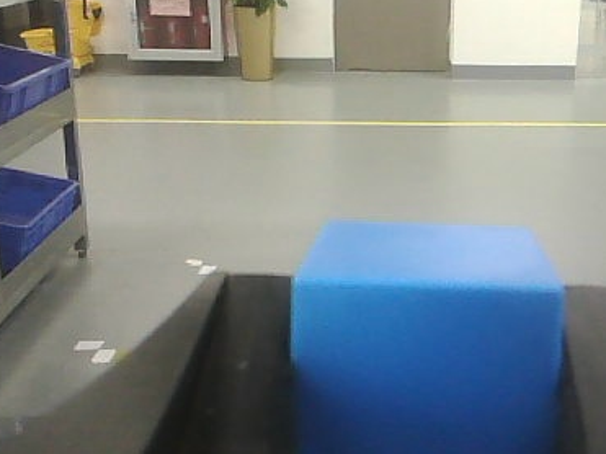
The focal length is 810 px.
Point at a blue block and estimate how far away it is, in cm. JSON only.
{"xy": [428, 325], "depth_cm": 9.3}
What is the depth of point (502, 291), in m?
0.09
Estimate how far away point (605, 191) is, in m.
3.33
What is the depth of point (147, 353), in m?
0.09
